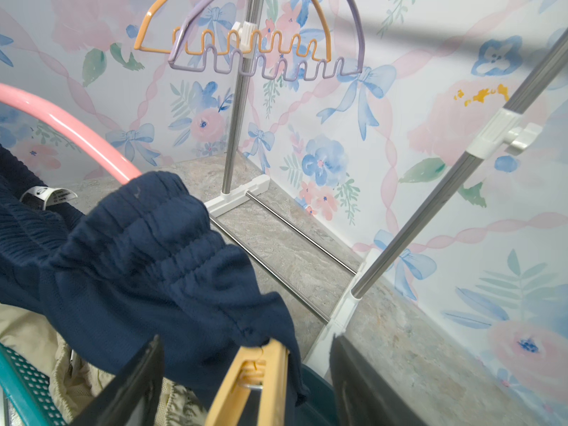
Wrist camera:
[request] What's farther from the viewpoint: the orange clothespin @ x=255, y=380 or the spot at pixel x=501, y=401?
[reply] the spot at pixel x=501, y=401
[request] Depth of the spot at pixel x=471, y=100 from the viewer? Measure in millimetres. Roughly is fine.
[reply] 495 mm
[request] quick check: the spot at pixel x=175, y=394 or the spot at pixel x=105, y=54 closer to cam?
[reply] the spot at pixel x=175, y=394
[request] How far from the camera would you say the spot at pixel x=375, y=274 is? Measure in millimetres. Roughly is fine.
[reply] 475 mm
[request] How far apart are the orange clothespin @ x=255, y=380 and the spot at pixel x=501, y=401 in real space, point to point? Measure in millimetres. Roughly is fine.
[reply] 664 mm
[request] Determine the distance from the spot at pixel x=58, y=58 to the spot at pixel x=375, y=274. Measure in millimetres. Roughly is fine.
[reply] 787 mm
